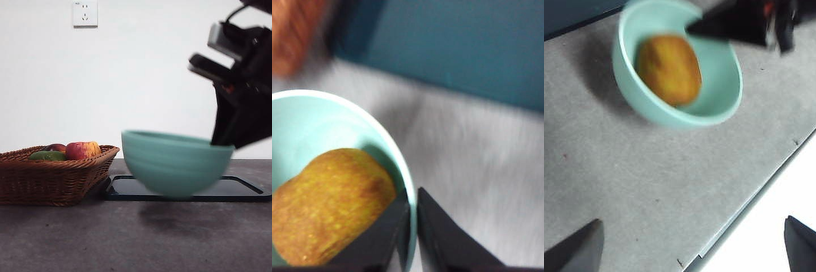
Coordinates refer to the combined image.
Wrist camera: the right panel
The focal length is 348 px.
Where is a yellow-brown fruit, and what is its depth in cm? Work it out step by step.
Location: (667, 69)
Edge pixels: (648, 37), (693, 101)
Size in pixels = sqrt((693 - 648)^2 + (101 - 37)^2) = 78 px
True size ≈ 7.3 cm
Depth = focal length * true size / size in pixels = 348 * 7.3 / 78 = 32.6 cm
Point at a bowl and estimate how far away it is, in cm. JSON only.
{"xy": [711, 108], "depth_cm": 35.0}
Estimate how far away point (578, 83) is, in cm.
33.6
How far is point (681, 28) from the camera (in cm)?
34.9
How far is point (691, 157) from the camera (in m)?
0.37
